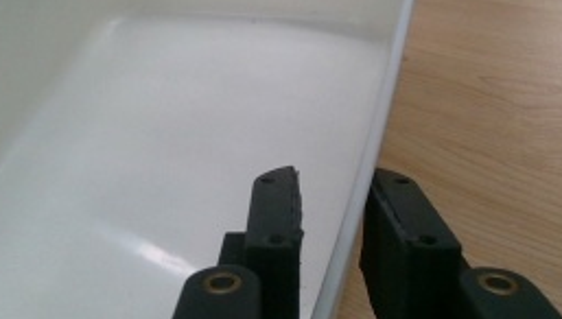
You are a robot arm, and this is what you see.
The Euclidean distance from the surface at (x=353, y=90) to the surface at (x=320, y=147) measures 3.9 cm.
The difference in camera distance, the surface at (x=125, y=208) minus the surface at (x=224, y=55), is -5.6 cm.
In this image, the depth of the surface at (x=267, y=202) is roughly 8.9 cm.
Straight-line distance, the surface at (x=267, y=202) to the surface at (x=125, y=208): 14.0 cm.
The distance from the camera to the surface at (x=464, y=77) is 23.3 cm.
